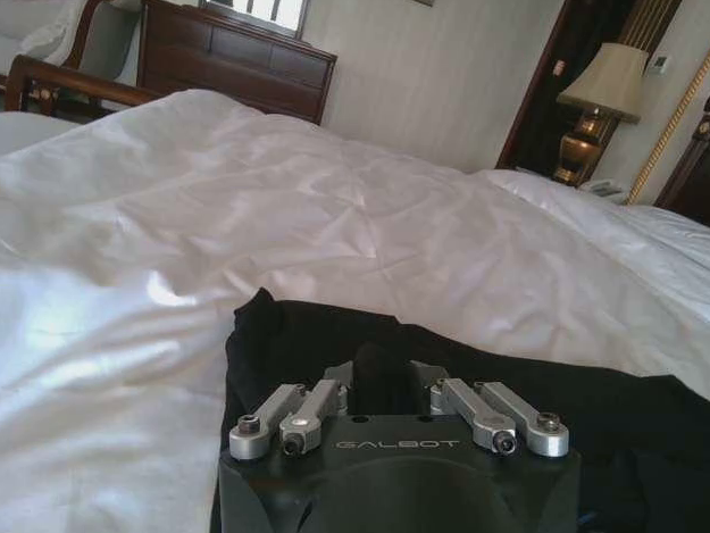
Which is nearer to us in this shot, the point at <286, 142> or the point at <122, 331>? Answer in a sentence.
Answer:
Comparing how far the point at <286, 142> and the point at <122, 331> are from the camera, the nearer is the point at <122, 331>.
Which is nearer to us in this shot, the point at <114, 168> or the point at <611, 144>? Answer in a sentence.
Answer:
Comparing how far the point at <114, 168> and the point at <611, 144> are from the camera, the nearer is the point at <114, 168>.
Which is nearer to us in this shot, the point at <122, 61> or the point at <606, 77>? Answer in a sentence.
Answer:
Comparing how far the point at <122, 61> and the point at <606, 77> are from the camera, the nearer is the point at <606, 77>.
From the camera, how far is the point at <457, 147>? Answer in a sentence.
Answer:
The image puts the point at <457, 147> at a depth of 12.1 feet.
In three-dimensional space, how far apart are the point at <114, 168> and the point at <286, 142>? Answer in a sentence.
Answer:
The point at <286, 142> lies at a distance from the point at <114, 168> of about 1.9 feet.
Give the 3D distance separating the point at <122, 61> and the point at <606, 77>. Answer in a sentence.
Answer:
The distance of the point at <122, 61> from the point at <606, 77> is about 9.3 feet.
